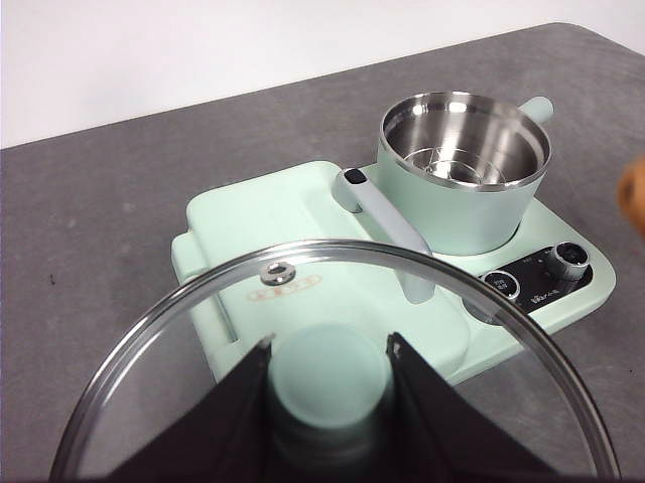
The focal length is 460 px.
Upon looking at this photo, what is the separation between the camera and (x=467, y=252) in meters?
0.431

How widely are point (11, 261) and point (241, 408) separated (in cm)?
52.0

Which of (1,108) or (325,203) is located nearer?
(325,203)

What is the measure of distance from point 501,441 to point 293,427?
0.043m

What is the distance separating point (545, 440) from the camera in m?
0.371

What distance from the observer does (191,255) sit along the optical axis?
1.310 ft

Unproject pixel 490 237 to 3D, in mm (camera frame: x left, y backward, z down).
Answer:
(-148, -424, -4)

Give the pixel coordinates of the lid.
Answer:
[202,343]

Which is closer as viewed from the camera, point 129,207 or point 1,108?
point 129,207

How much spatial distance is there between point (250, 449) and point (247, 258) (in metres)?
0.106

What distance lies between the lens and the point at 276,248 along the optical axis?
7.34 inches

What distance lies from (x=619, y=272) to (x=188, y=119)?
602 mm

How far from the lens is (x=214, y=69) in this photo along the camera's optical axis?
70.0cm

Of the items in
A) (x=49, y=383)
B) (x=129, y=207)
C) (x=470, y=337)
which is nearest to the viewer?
(x=470, y=337)

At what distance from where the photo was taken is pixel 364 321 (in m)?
0.342

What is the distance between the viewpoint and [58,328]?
0.436 metres

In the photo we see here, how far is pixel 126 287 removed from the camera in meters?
0.472

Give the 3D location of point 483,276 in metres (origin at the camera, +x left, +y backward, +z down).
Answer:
(-0.134, -0.400, 0.030)

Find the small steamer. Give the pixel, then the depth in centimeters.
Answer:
[459,190], 37.8 centimeters
